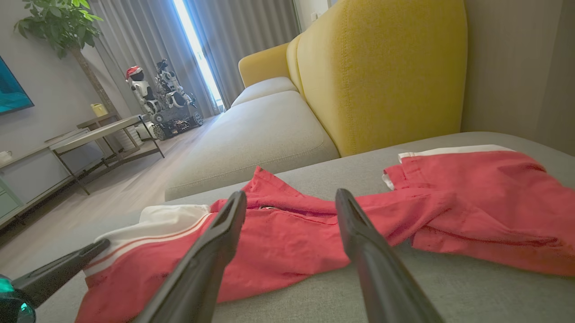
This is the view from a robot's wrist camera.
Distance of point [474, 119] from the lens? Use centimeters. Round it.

53 cm.

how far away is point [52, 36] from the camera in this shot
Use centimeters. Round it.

228 cm.

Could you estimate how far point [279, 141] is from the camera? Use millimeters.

686 mm, roughly.

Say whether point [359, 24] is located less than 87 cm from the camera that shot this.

Yes

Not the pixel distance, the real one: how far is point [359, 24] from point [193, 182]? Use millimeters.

581 mm or so.

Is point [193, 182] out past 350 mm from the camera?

Yes

